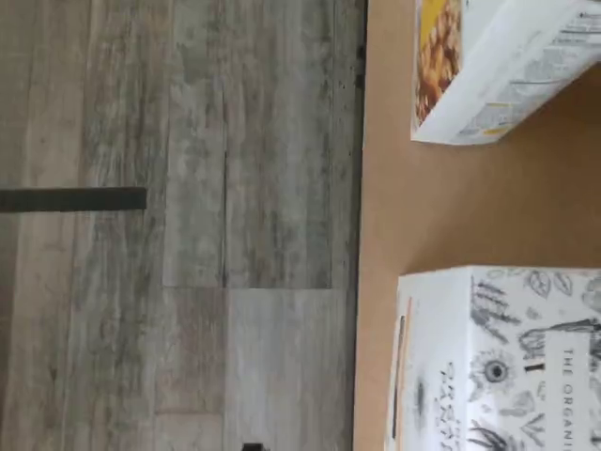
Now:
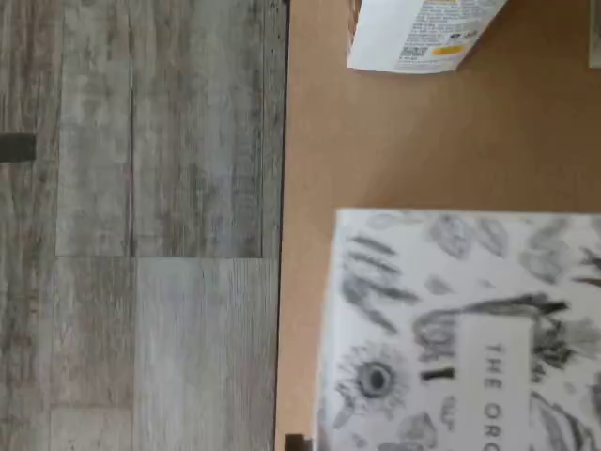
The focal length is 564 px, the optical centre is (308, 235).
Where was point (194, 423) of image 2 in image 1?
[275, 427]
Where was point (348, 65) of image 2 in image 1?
[413, 138]
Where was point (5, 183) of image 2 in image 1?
[120, 226]
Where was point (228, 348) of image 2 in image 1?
[303, 364]
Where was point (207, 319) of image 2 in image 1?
[285, 340]
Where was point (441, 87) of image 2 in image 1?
[485, 156]
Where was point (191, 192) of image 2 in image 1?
[272, 234]
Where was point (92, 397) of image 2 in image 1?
[190, 405]
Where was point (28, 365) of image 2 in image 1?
[137, 378]
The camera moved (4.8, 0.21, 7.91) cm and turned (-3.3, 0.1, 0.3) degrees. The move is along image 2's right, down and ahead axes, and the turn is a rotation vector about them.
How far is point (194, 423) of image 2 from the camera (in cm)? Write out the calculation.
In image 1: (275, 427)
Lens distortion: small
Without the rotation = (275, 427) rotated by (3.3, -0.1, -0.3) degrees = (276, 392)
Disparity in x = 276 - 194 = 82 px
Pixels from centre = 276 - 308 = -32 px
Depth = (focal length * move right - pixels from centre * move ahead) / disparity = (564 * 4.8 - (-32) * 7.91) / 82 = (2707.2 - (-253.12)) / 82 = 2960.32 / 82 = 36.1 cm
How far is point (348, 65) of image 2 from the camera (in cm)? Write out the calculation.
In image 1: (413, 138)
Lens distortion: small
Without the rotation = (413, 138) rotated by (3.3, -0.1, -0.3) degrees = (413, 104)
Disparity in x = 413 - 348 = 65 px
Pixels from centre = 413 - 308 = 105 px
Depth = (focal length * move right - pixels from centre * move ahead) / disparity = (564 * 4.8 - 105 * 7.91) / 65 = (2707.2 - 830.55) / 65 = 1876.65 / 65 = 28.9 cm
